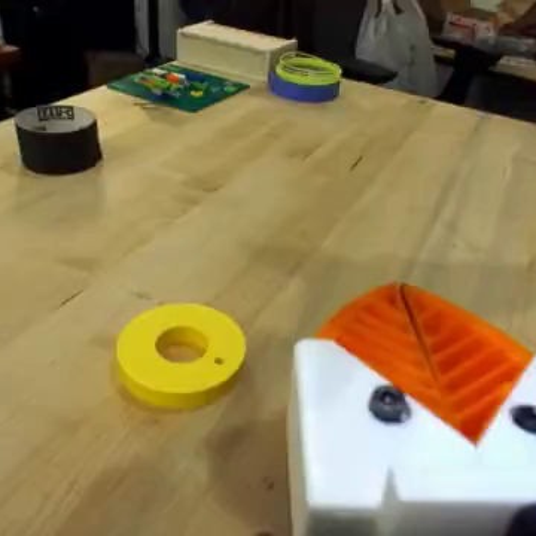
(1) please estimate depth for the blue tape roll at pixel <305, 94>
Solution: 33.2 inches
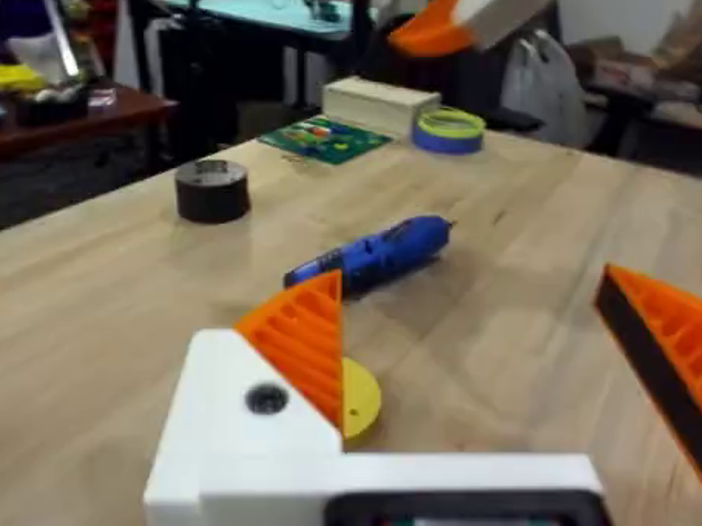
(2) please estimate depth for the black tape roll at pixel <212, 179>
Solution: 25.3 inches
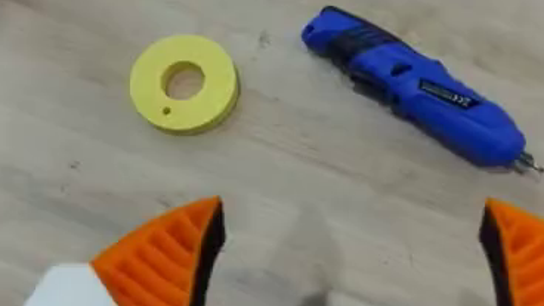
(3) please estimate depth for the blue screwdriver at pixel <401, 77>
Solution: 16.8 inches
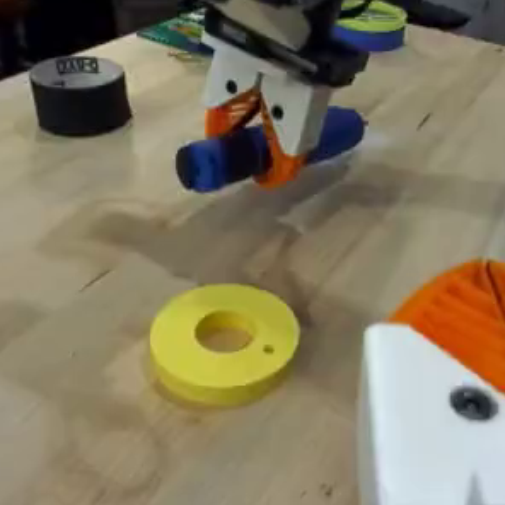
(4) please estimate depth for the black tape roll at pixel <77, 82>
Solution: 22.4 inches
